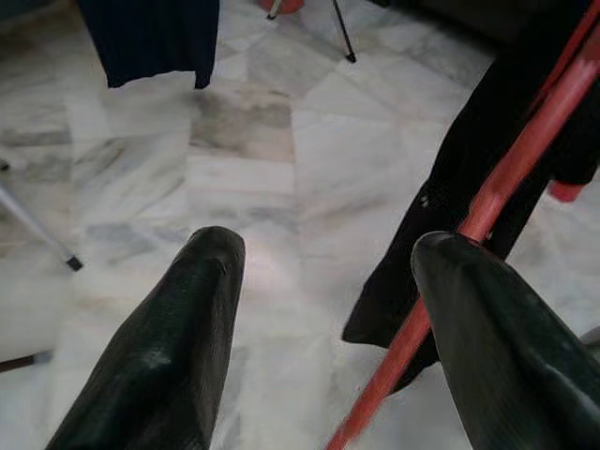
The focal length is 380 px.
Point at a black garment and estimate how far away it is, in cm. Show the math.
Pixel: (144, 37)
Opposite edges: (95, 44), (216, 44)
Size in the image = 216 − 95 = 121 px
Real size ≈ 29.2 cm
Depth = focal length × real size ÷ size in the image = 380 × 29.2 ÷ 121 = 91.7 cm
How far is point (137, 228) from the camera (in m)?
0.959
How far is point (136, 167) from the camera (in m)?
1.063
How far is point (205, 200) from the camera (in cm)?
100.1
